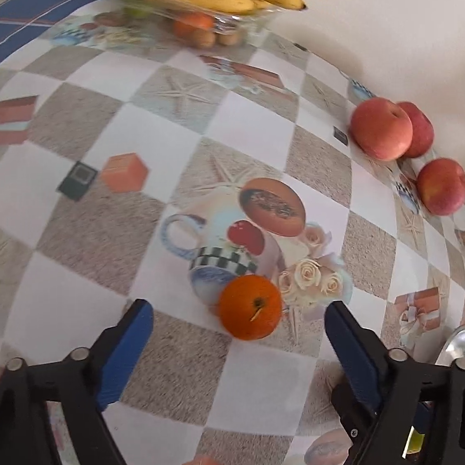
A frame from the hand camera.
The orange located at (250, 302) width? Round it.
Just about 3 centimetres.
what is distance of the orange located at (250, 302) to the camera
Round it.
I'd say 13 centimetres.
